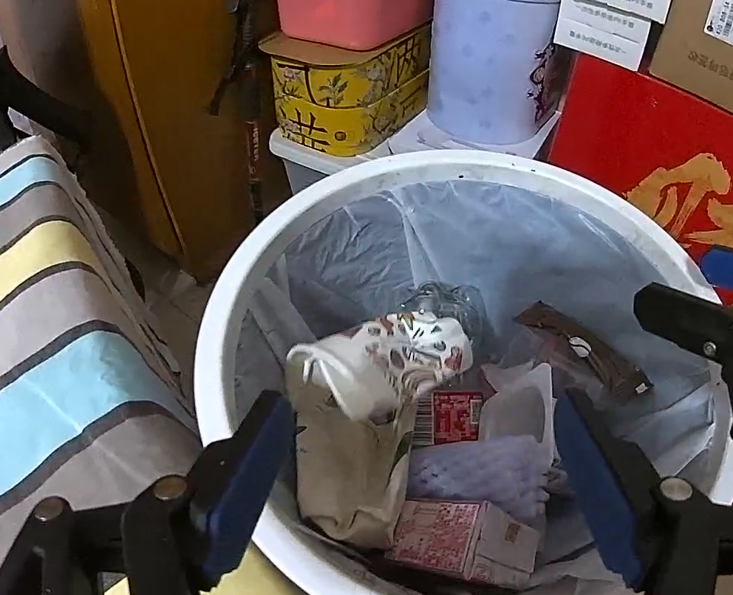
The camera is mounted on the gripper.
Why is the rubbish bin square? The bin isn't square; it has a round rim.
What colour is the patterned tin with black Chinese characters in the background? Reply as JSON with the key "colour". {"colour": "yellow"}
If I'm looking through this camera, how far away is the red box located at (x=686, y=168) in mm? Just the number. 474
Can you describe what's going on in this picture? The view looks down into a lined bin holding a patterned cup, wrappers, small boxes and other packaging, with dark gripper parts in the foreground. Striped fabric lies to the left, and various boxes and containers are stacked behind the bin.
